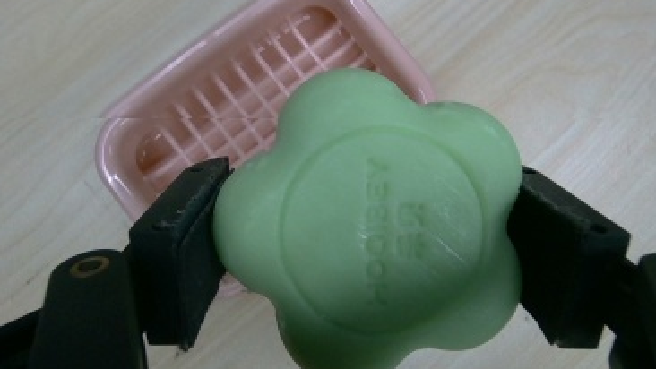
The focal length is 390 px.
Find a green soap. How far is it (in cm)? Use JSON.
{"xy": [361, 214], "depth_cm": 7.0}
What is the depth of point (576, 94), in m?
0.188
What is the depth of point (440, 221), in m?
0.071
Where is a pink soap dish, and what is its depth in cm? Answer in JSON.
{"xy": [198, 115], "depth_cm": 16.3}
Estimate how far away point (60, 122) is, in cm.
17.6
